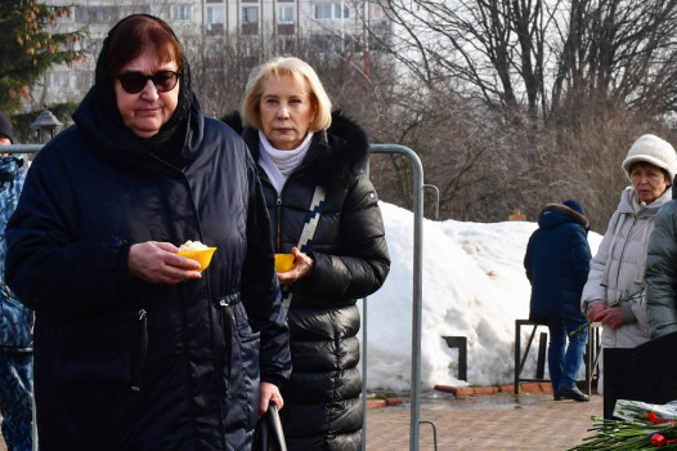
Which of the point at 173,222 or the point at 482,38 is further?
the point at 482,38

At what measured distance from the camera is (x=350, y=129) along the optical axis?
5.47 m

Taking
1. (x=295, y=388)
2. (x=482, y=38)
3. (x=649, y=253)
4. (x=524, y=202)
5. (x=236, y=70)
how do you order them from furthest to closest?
(x=236, y=70) > (x=482, y=38) > (x=524, y=202) > (x=649, y=253) > (x=295, y=388)

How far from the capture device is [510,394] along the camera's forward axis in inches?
614

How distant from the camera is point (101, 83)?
3865 millimetres

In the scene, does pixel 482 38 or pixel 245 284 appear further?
pixel 482 38

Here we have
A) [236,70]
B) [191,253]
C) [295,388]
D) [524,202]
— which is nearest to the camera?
[191,253]

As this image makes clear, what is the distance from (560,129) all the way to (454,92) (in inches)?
155

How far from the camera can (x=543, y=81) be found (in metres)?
45.3

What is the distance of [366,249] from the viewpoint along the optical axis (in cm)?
538

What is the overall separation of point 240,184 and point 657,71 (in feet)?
138

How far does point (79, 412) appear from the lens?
3.73 m

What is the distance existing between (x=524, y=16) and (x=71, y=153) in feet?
138

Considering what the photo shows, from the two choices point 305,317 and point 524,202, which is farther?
point 524,202

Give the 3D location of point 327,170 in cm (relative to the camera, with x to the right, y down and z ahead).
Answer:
(-4, -18, 526)

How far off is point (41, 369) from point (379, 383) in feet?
37.9

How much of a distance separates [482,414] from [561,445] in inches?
99.7

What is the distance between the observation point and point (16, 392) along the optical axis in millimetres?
7365

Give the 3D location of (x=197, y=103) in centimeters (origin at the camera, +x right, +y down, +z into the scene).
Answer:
(-35, -31, 401)

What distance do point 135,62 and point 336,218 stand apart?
5.30 ft

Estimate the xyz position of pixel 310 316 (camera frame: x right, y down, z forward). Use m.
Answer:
(-0.09, 0.30, 5.19)

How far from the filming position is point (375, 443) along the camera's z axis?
1124 cm

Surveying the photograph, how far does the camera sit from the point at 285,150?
209 inches
